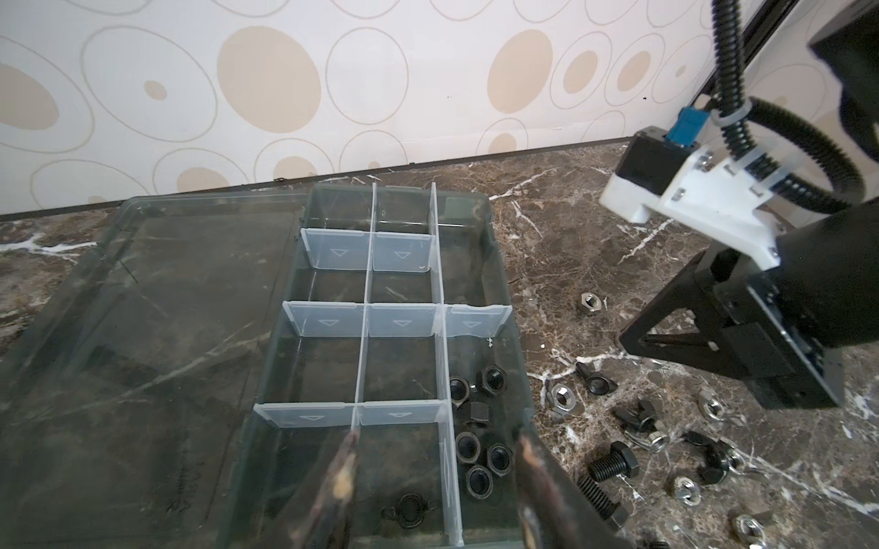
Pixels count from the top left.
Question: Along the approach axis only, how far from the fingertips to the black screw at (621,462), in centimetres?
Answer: 9.0

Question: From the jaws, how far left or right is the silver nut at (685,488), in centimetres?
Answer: right 19.9

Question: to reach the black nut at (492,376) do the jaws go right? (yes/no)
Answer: Yes

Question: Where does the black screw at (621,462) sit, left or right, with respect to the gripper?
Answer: right

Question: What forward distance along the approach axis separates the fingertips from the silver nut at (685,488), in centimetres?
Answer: 8.3

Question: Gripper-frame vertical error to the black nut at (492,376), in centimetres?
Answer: down 11.3

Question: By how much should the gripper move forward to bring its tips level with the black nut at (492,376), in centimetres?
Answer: 14.3

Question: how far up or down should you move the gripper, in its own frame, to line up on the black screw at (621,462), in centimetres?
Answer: down 14.5

